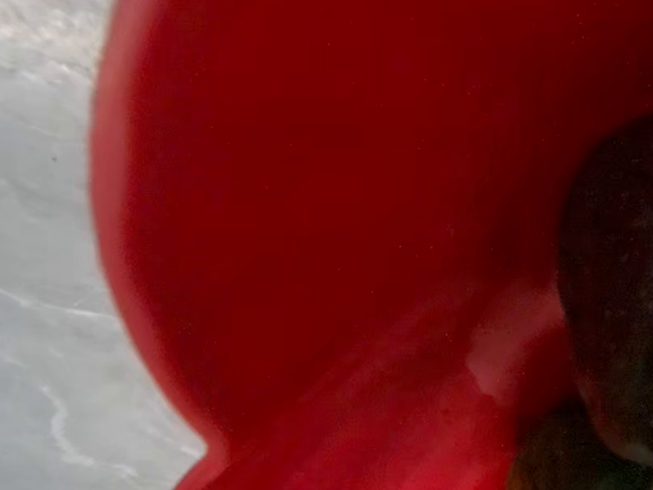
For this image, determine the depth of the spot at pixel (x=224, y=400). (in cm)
6.9 centimeters.
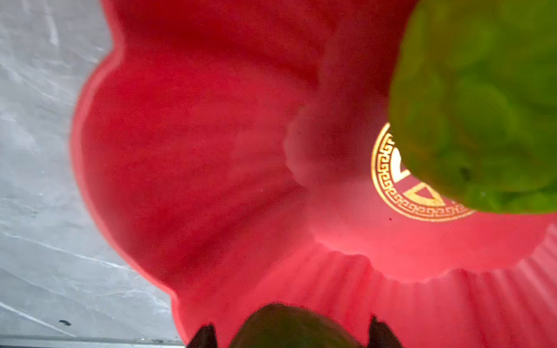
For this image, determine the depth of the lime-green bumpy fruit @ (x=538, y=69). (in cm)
4.9 centimeters.
